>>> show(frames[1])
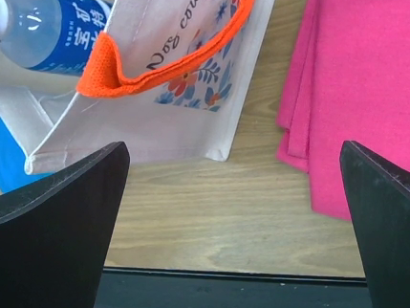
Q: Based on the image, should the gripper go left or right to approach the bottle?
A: Left.
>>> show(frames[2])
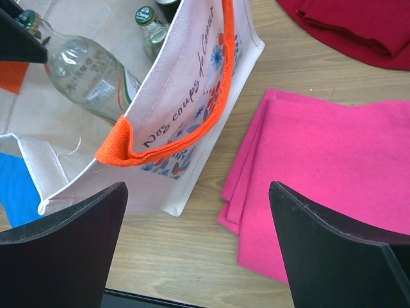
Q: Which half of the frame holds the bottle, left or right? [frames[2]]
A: Left.
